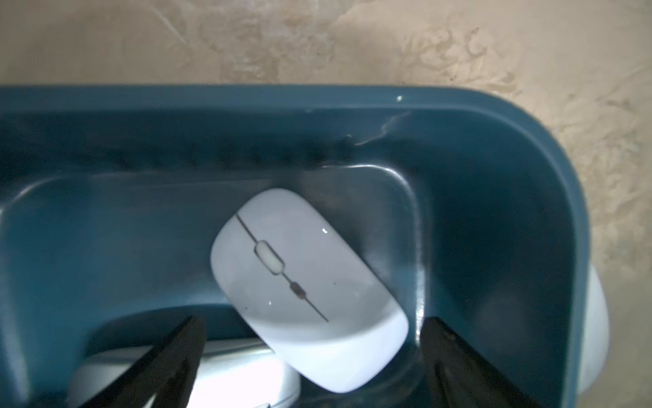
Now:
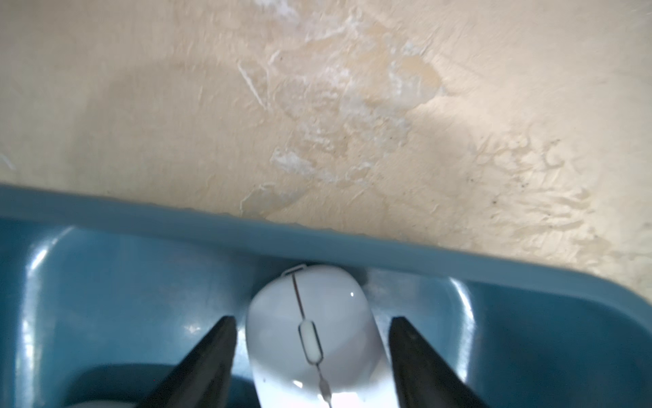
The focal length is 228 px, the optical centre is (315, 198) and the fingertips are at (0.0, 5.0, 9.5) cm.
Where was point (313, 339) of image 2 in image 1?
[270, 255]
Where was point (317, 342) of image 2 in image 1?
[275, 256]
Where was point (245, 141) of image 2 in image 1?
[175, 83]
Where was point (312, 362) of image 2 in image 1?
[277, 273]
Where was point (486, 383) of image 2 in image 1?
[444, 265]
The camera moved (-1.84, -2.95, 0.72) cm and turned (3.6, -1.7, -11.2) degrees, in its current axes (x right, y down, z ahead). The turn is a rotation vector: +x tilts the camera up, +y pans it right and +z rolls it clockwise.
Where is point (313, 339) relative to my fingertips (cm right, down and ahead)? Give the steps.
Match in image 1: (270, 255)
Lens distortion: small
Corrected for the turn = (270, 255) rotated by (-3.6, 1.7, 11.2) degrees = (265, 261)
Shift in y = 261 - 339 = -78 px
Pixels from centre = 261 - 198 = 63 px
Depth = (focal length × move down - pixels from centre × move ahead) / shift = (228 × (-2.95) - 63 × 0.72) / (-78) = (-672.6 - 45.36) / (-78) = -717.96 / (-78) = 9.2 cm
Right of the camera ≈ -0.1 cm
Down from the camera ≈ 5.4 cm
From the fingertips = (right, down, depth) - fingertips = (-0.1, 5.4, 9.2) - (0.0, 5.0, 9.5) = (-0.1, 0.4, -0.3) cm
Would the fingertips close on that exact spot? yes
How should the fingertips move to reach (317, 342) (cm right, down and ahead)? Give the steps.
Match in image 1: (275, 256)
Lens distortion: small
Corrected for the turn = (275, 256) rotated by (-3.6, 1.7, 11.2) degrees = (269, 263)
Shift in y = 263 - 342 = -79 px
Pixels from centre = 263 - 198 = 65 px
Depth = (focal length × move down - pixels from centre × move ahead) / shift = (228 × (-2.95) - 65 × 0.72) / (-79) = (-672.6 - 46.8) / (-79) = -719.4 / (-79) = 9.1 cm
Right of the camera ≈ 0.1 cm
Down from the camera ≈ 5.4 cm
From the fingertips = (right, down, depth) - fingertips = (0.1, 5.4, 9.1) - (0.0, 5.0, 9.5) = (0.1, 0.4, -0.4) cm
Would the fingertips close on that exact spot? yes
